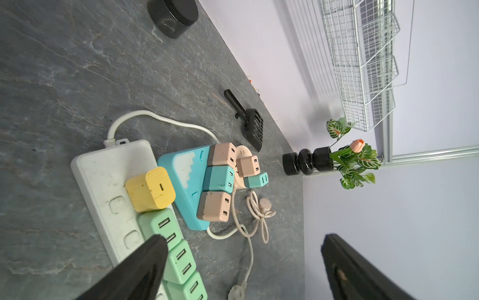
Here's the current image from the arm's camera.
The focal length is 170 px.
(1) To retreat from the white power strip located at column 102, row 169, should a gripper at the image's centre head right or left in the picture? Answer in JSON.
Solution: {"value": "right"}
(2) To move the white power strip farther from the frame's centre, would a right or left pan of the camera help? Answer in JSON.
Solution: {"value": "right"}
